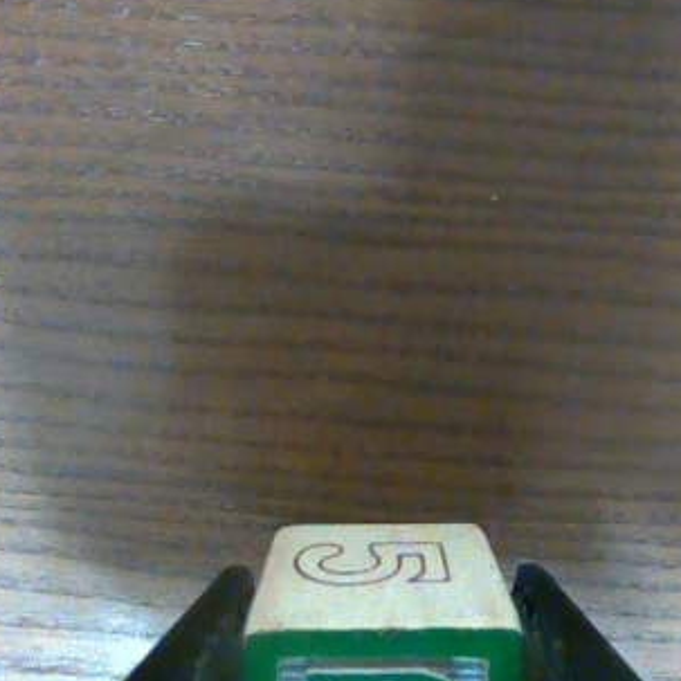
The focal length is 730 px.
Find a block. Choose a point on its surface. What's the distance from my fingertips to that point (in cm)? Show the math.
Where the fingertips would meet: pixel (361, 612), depth ~ 9.5 cm
Block: pixel (380, 630), depth ~ 7.3 cm
Forward = object depth - fingertip depth = 7.3 - 9.5 = -2.2 cm
Right of the fingertips ~ 0.2 cm
Down from the fingertips ~ -0.6 cm
Distance = sqrt(forward**2 + right**2 + down**2) = sqrt((-2.2)**2 + 0.2**2 + (-0.6)**2) = 2.3 cm
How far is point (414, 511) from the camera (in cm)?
10.6
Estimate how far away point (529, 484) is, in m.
0.106
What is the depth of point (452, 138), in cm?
9.9
